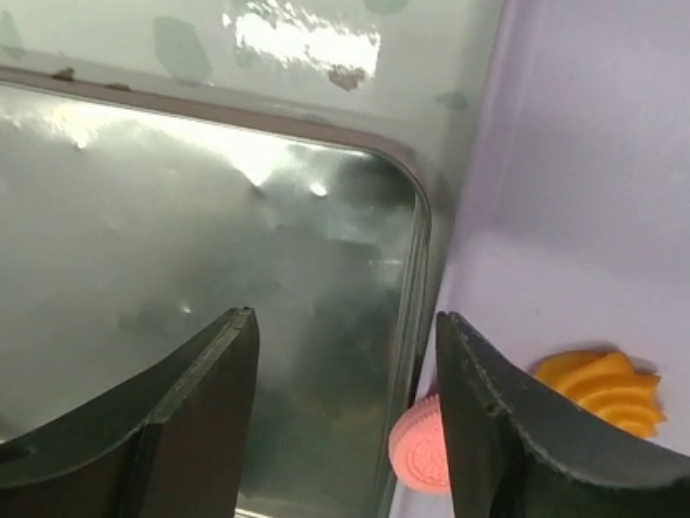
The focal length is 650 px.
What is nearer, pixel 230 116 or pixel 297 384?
pixel 230 116

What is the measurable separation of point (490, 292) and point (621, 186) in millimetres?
48

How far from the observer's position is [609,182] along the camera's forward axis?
0.527 feet

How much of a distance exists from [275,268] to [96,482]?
0.467 feet

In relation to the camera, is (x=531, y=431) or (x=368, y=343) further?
(x=368, y=343)

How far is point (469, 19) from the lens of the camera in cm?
15.1

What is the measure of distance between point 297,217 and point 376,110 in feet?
0.14

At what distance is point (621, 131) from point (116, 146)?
0.14 m

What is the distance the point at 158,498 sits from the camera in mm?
83

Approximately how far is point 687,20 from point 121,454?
0.14 m

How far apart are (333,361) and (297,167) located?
0.07 metres

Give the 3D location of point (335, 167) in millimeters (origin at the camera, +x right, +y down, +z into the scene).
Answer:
(-3, -26, 181)

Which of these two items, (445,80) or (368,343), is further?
(368,343)

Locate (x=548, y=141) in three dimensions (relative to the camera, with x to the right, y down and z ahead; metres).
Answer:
(0.051, -0.030, 0.159)

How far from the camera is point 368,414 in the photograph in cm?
22.9

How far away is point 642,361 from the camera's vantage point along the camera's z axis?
0.19 m

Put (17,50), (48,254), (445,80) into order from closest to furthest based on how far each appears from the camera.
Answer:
(445,80) → (17,50) → (48,254)

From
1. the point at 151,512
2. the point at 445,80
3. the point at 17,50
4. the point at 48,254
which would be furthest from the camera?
the point at 48,254

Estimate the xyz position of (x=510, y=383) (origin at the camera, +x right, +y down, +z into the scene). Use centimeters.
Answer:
(2.6, 1.9, 10.0)

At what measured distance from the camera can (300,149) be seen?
18.1cm

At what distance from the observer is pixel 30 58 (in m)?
0.19

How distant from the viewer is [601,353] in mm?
188

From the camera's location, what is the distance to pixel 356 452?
24.1 cm
